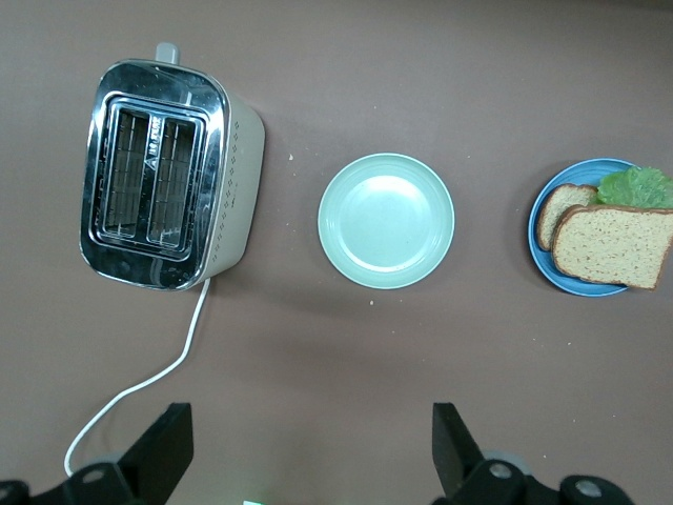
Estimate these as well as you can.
Relative to the gripper, the toaster is on the left.
The toaster has a depth from the camera of 472 mm.
